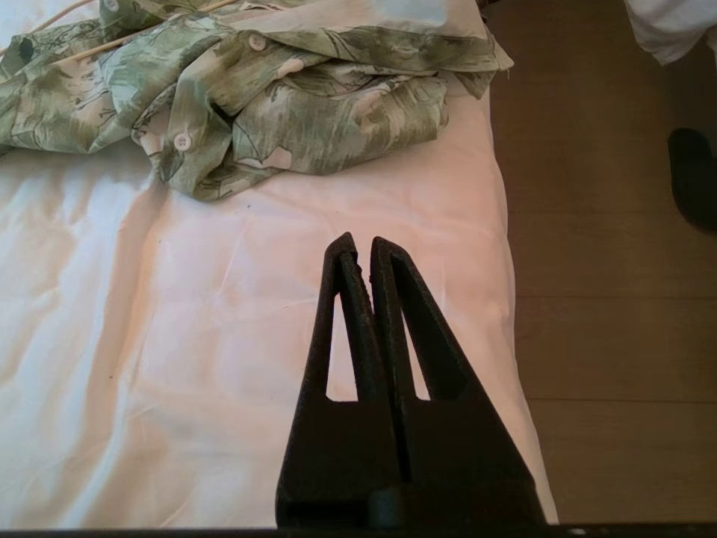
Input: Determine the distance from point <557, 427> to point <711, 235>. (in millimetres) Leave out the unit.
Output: 564
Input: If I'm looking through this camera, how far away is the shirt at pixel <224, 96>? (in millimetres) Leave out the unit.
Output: 331
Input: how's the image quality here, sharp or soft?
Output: It's a bit soft and grainy, with the right side noticeably darker than the left.
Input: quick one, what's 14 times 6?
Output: It's 84
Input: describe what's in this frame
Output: A black two-fingered gripper points over a white sheet with a crumpled patterned button-up shirt on it, next to a wooden floor.
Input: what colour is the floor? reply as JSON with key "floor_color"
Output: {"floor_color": "brown"}
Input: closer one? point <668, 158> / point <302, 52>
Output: point <302, 52>
